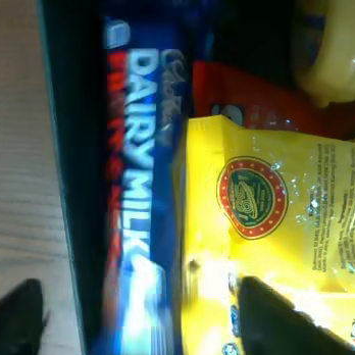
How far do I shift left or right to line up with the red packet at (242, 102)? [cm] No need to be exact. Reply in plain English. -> Centering the tool tip on the red packet at (242, 102) calls for a sideways translation of 4 cm right.
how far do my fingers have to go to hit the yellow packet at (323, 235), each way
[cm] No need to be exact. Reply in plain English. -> Relative to the jaws and in their own frame, the yellow packet at (323, 235) is 6 cm right, 1 cm up and 2 cm forward.
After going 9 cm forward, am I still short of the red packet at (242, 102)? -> no
